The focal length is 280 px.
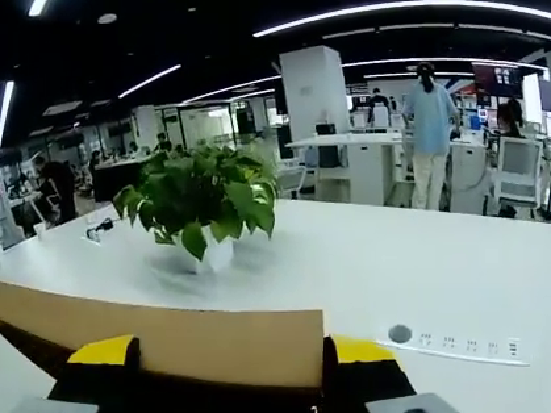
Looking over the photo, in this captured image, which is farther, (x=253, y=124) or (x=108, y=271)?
(x=253, y=124)

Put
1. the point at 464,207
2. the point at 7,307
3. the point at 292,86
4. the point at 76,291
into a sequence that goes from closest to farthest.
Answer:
1. the point at 7,307
2. the point at 76,291
3. the point at 464,207
4. the point at 292,86

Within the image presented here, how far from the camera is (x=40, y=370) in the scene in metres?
0.30

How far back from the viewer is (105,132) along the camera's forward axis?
16.483 feet

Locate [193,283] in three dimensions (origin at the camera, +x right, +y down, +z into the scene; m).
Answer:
(-0.183, 0.176, 0.595)

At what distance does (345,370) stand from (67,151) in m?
6.34

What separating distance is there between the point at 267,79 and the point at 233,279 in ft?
18.97

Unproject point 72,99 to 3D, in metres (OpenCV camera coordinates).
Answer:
(-3.852, -2.208, 4.077)

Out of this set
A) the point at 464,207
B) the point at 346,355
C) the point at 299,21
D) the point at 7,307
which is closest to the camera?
the point at 346,355

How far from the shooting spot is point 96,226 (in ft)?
3.37

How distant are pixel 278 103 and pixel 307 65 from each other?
1051 millimetres

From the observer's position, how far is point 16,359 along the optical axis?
0.30 metres

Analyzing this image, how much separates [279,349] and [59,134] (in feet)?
21.02

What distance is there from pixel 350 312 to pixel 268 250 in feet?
1.04

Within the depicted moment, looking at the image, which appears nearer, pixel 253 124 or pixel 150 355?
pixel 150 355

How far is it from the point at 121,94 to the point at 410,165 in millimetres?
5517

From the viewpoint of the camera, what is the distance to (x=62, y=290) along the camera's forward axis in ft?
1.91

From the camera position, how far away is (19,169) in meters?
3.81

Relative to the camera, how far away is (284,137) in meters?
5.48

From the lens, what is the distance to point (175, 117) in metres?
5.25

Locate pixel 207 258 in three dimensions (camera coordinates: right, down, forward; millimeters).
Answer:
(-156, 119, 615)

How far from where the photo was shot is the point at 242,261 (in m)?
0.68

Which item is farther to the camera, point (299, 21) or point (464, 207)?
point (299, 21)
